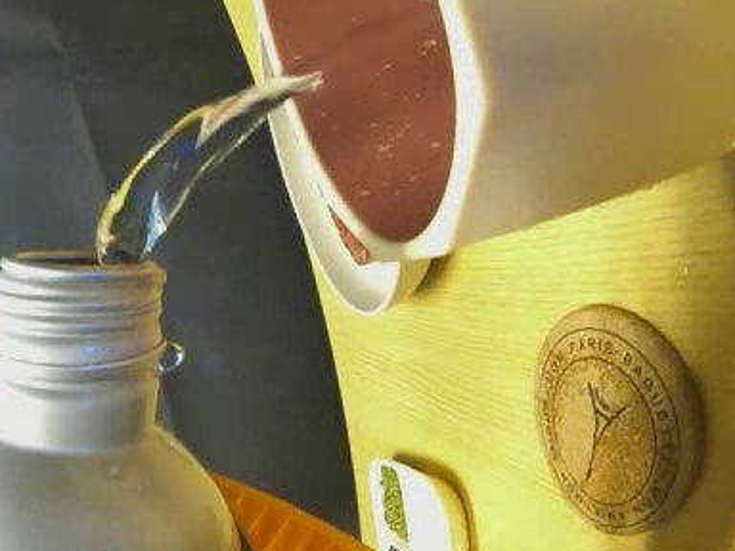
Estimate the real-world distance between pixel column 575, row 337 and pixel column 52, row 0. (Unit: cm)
66.7
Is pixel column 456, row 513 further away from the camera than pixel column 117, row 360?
yes
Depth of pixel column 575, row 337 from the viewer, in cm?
24.7
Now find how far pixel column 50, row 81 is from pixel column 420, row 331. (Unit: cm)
49.9
